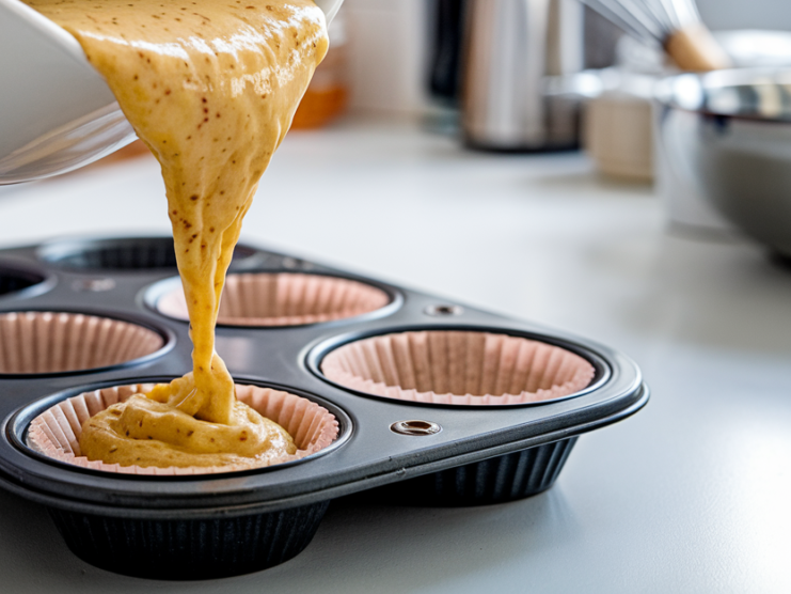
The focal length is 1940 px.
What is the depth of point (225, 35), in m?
0.464
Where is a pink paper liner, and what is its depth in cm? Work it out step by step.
Location: (264, 401)
Edge pixels: (28, 431), (336, 422)
Apparent span = sqrt((336 - 28)^2 + (431 - 422)^2) = 308 px
Actual span ≈ 7.9 cm
Distance from the camera = focal length * actual span / apparent span = 1940 * 7.9 / 308 = 49.8 cm
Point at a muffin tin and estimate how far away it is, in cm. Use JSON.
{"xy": [255, 356], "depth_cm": 52.5}
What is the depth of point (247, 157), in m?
0.470
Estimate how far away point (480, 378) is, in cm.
53.4
